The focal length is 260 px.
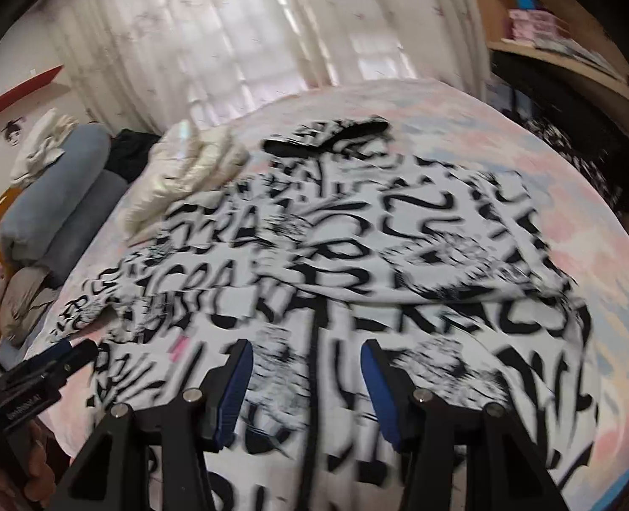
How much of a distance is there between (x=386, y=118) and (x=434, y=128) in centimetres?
15.3

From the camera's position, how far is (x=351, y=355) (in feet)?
0.67

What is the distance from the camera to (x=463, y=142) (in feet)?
1.47

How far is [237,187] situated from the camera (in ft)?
1.66

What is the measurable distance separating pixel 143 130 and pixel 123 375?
1578 mm

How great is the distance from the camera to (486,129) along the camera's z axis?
46.5 centimetres

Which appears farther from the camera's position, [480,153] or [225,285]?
[480,153]

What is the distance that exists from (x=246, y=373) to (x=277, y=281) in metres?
0.20

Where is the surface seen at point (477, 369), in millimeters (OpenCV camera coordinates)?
(122, 81, 152)

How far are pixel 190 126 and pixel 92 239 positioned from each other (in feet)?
2.17

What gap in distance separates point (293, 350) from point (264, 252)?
15.4 cm

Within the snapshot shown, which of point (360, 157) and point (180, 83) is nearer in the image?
point (360, 157)

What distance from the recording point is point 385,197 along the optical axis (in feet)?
1.20

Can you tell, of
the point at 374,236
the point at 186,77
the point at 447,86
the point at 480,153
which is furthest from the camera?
the point at 186,77

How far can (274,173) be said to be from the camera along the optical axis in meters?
0.51

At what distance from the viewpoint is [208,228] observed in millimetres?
443

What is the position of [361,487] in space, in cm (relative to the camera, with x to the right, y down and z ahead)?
(3.4, 15.4, 12.0)

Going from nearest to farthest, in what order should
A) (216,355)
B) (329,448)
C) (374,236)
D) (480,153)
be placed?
1. (329,448)
2. (216,355)
3. (374,236)
4. (480,153)

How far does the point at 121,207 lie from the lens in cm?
80.6

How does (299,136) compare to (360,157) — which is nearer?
(360,157)

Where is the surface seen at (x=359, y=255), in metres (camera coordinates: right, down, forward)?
(0.051, 0.000, 0.295)

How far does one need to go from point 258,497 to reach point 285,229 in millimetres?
323

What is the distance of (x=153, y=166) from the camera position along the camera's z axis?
1.710ft
